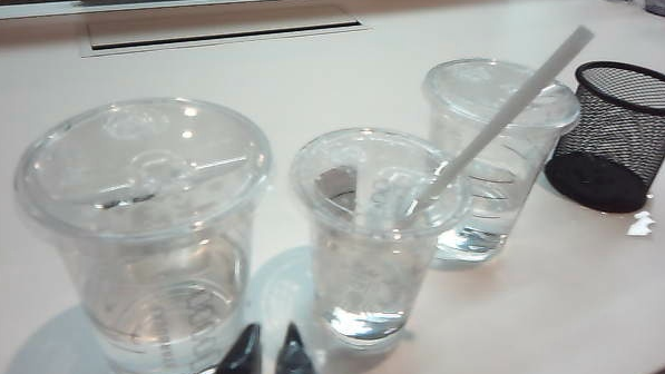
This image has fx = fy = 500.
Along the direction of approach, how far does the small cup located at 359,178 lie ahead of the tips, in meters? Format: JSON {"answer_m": 0.160}
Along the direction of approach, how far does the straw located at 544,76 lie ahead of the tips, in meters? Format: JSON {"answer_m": 0.137}
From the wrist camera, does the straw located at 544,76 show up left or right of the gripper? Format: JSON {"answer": "right"}
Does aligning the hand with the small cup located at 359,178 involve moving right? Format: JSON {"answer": true}
